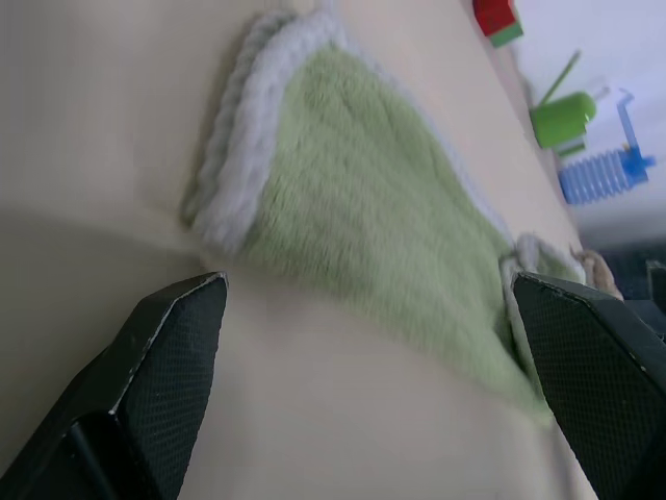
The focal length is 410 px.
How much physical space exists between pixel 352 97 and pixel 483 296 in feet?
0.460

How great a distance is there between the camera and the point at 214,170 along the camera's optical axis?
0.336 feet

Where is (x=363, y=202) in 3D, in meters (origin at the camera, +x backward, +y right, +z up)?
(-0.144, 0.010, 0.017)

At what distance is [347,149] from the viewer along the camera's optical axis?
0.143 meters

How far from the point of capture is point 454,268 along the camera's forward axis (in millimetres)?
206

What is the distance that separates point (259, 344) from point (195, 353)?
0.094 ft

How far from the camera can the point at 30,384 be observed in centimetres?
6.9

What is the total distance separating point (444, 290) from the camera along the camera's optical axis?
7.46 inches

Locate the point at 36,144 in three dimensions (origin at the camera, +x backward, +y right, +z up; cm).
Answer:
(-7.7, -5.7, 2.1)

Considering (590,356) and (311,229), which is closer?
(590,356)

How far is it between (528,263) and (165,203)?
251 mm

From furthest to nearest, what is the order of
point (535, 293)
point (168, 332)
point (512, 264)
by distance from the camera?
point (512, 264), point (535, 293), point (168, 332)

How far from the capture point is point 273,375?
10.7cm

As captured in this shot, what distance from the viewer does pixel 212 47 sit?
113 millimetres

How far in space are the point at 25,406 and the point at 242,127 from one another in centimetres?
7.5

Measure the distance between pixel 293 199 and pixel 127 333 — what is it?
2.35 inches

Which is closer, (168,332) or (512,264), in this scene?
(168,332)

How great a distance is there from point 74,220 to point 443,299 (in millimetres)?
147

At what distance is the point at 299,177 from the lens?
0.117 m

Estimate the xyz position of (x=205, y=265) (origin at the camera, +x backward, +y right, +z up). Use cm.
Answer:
(-9.9, -3.1, -0.3)

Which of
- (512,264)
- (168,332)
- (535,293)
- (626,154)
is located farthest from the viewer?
(626,154)

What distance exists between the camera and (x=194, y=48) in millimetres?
109
